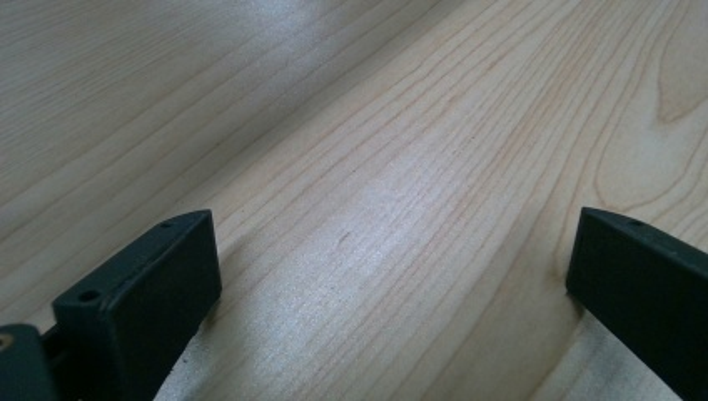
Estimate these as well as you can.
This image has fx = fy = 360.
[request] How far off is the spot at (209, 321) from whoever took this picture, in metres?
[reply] 0.095 m
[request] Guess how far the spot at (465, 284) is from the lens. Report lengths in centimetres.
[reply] 11.3 cm
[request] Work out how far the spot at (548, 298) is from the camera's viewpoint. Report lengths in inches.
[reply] 4.4 in
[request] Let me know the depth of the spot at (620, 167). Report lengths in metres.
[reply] 0.132 m
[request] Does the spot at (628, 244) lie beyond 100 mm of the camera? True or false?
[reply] false
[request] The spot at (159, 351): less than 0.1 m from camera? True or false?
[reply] true
